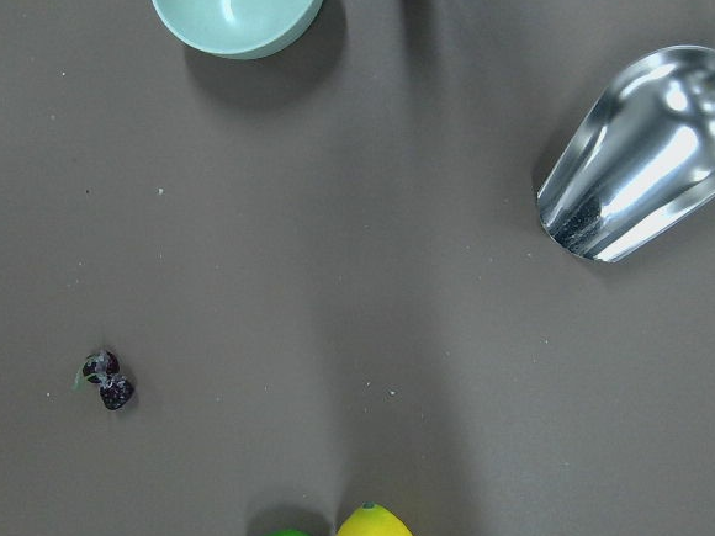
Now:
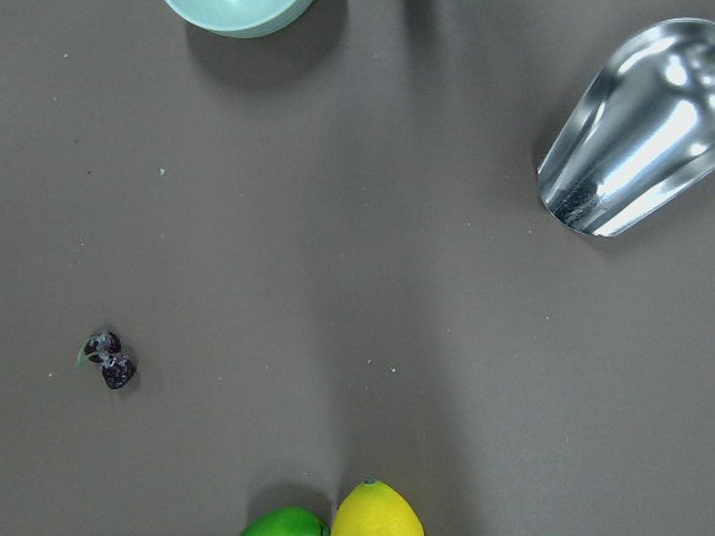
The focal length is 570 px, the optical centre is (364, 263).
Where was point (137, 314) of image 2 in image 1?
[135, 335]
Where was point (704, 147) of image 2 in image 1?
[705, 173]
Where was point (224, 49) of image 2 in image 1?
[224, 69]
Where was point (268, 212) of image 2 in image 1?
[267, 233]
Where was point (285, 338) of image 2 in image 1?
[284, 360]
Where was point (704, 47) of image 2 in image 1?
[705, 74]
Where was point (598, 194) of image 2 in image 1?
[598, 218]
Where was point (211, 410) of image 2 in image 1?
[210, 432]
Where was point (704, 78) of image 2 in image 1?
[705, 104]
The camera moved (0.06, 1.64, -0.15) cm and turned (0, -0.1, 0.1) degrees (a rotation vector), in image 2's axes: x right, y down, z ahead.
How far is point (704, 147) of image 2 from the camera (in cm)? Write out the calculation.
In image 1: (705, 173)
Lens distortion: small
Without the rotation = (705, 173) rotated by (0, 0.1, -0.1) degrees = (706, 172)
Disparity in y = 172 - 147 = 25 px
Pixels from centre = 172 - 263 = -91 px
Depth = (focal length · move down - pixels from centre · move ahead) / disparity = (570 · 1.64 - (-91) · (-0.15)) / 25 = (934.8 - 13.65) / 25 = 921.15 / 25 = 36.8 cm
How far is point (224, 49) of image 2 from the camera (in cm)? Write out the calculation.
In image 1: (224, 69)
Lens distortion: small
Without the rotation = (224, 69) rotated by (0, 0.1, -0.1) degrees = (225, 69)
Disparity in y = 69 - 49 = 20 px
Pixels from centre = 69 - 263 = -194 px
Depth = (focal length · move down - pixels from centre · move ahead) / disparity = (570 · 1.64 - (-194) · (-0.15)) / 20 = (934.8 - 29.1) / 20 = 905.7 / 20 = 45.3 cm
